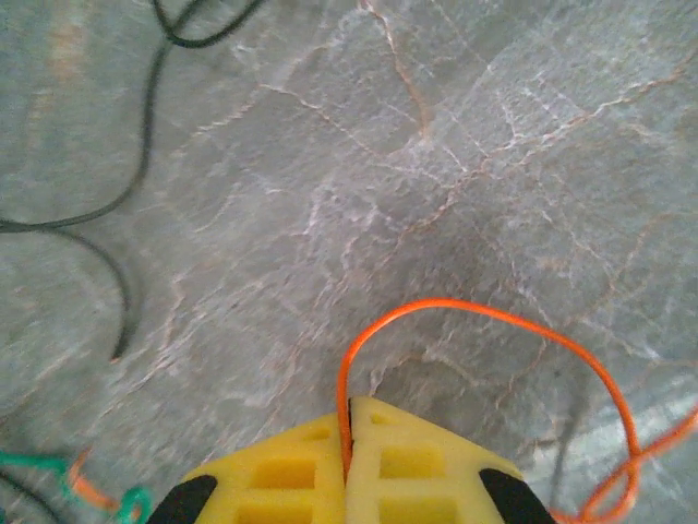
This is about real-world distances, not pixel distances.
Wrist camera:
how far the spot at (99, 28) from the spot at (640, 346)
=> about 159 mm
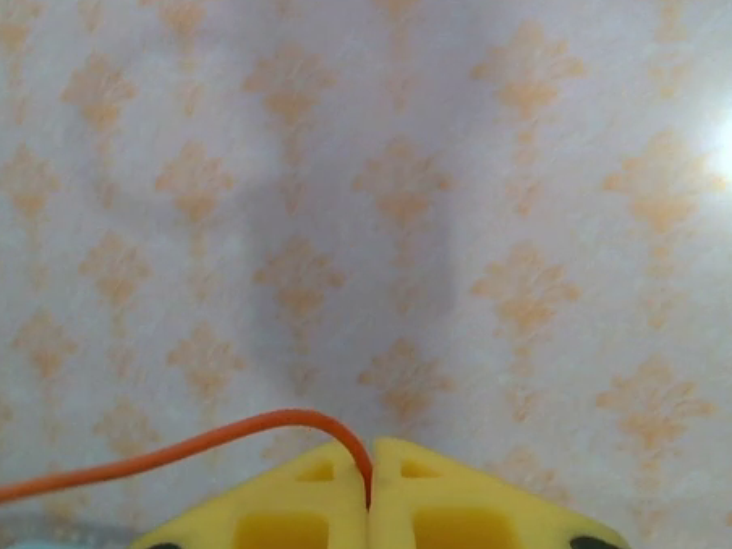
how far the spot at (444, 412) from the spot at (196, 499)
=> about 202 mm
